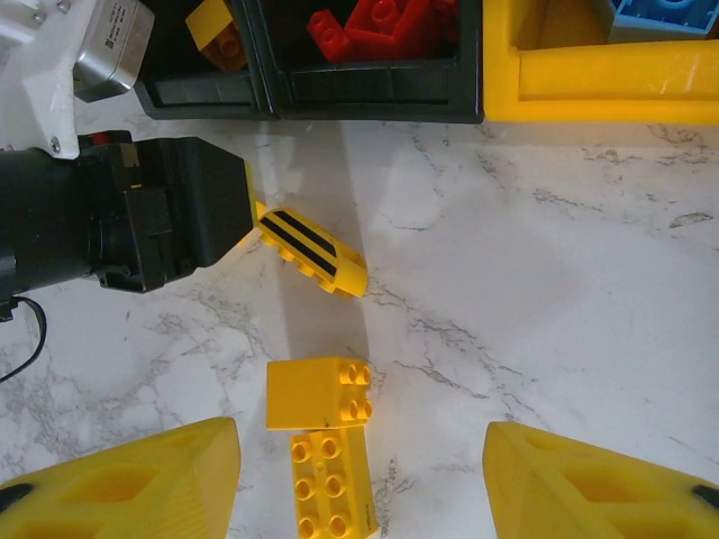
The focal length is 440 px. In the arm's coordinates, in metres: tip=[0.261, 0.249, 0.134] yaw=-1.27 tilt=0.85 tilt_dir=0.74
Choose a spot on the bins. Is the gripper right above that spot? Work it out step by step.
Bins: at (371, 103)
Going straight down, the gripper lands at: (481, 430)
Error right in the image ≈ -0.033 m
Error up in the image ≈ 0.156 m
Image right, in the arm's axes = (cos(yaw), sin(yaw)) = (cos(-1.27), sin(-1.27)) = (0.296, -0.955)
Image up, in the arm's axes = (-sin(yaw), cos(yaw)) = (0.955, 0.296)
Move = error right × image right + error up × image up = -0.033 × (0.296, -0.955) + 0.156 × (0.955, 0.296) = (0.139, 0.078) m
Goal = tip + move = (0.261, 0.249) + (0.139, 0.078) = (0.400, 0.327) m
Distance to move = √(0.139² + 0.078²) = 0.159 m
Lined up (within 0.02 m)? 0.159 ≥ 0.02, so no
